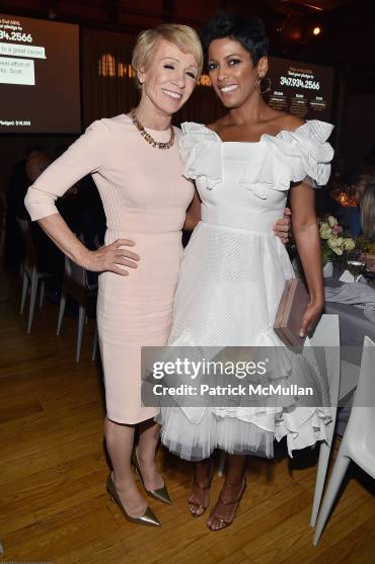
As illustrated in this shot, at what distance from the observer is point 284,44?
435 inches

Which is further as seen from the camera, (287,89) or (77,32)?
(287,89)

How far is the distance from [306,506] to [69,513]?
3.97 feet

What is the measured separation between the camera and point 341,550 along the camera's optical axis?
2.12 metres

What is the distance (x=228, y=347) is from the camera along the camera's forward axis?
5.92 ft

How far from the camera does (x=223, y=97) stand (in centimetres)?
181

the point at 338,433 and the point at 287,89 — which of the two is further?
the point at 287,89

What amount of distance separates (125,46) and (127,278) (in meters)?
8.52

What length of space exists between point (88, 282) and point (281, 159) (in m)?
2.61

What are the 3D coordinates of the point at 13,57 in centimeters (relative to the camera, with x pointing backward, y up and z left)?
(-711, 354, 273)

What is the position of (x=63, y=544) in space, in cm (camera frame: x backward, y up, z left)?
(-213, -121, 57)

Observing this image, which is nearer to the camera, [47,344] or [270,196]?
[270,196]

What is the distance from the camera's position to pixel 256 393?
5.97 ft

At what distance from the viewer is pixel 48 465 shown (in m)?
2.65

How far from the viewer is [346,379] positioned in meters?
2.58

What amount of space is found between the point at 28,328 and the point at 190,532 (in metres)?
2.84

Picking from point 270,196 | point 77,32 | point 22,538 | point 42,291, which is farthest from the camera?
point 77,32

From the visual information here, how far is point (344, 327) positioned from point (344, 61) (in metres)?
10.8

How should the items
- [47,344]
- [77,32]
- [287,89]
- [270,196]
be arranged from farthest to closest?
[287,89]
[77,32]
[47,344]
[270,196]

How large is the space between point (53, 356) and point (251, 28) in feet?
10.3

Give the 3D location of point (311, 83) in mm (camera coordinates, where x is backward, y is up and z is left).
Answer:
(-10808, 4752, -2969)

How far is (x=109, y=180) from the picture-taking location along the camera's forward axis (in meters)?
1.77

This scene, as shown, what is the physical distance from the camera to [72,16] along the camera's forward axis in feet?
25.3
